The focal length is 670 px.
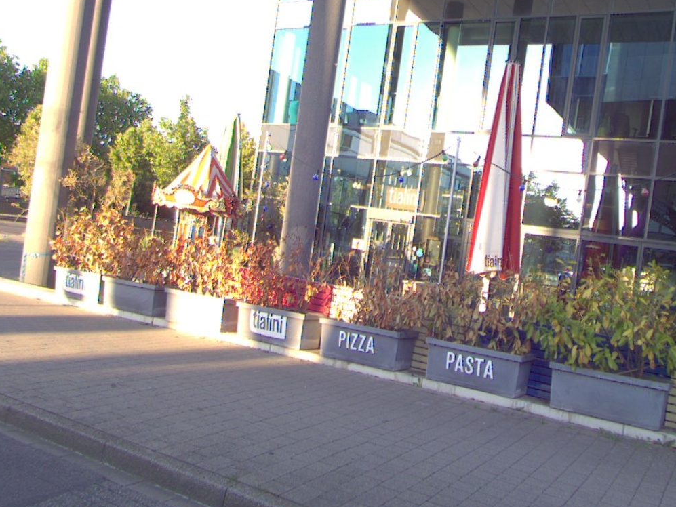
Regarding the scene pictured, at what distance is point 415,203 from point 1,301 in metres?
10.3

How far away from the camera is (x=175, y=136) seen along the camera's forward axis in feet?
102

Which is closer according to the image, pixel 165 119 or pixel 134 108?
pixel 165 119

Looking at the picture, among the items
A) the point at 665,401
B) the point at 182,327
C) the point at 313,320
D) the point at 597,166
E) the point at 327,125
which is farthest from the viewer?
the point at 597,166

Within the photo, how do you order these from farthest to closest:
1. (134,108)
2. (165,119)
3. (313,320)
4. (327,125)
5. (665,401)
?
(134,108)
(165,119)
(327,125)
(313,320)
(665,401)

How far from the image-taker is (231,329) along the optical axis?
8.57 meters

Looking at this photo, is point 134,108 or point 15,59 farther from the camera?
point 134,108

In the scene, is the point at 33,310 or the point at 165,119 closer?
the point at 33,310

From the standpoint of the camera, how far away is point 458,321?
285 inches

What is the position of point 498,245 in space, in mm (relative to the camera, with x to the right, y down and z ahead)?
(2506, -126, 10299)

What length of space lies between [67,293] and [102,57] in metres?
5.91

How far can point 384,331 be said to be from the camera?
23.8 feet

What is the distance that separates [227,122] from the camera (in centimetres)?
1544

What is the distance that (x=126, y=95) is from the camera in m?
74.9

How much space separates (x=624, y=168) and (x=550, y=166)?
1.57 meters

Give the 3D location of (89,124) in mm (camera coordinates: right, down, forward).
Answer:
(-5055, -2528, 13829)

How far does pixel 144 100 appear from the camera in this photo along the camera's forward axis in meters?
78.2

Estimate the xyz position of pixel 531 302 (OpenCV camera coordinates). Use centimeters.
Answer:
(191, 46, 652)

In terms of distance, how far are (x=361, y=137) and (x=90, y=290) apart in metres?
9.61

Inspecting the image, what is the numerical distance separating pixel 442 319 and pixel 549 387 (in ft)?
4.10

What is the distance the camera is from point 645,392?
19.0 feet

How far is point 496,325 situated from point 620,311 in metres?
1.15

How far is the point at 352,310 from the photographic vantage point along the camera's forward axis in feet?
26.3
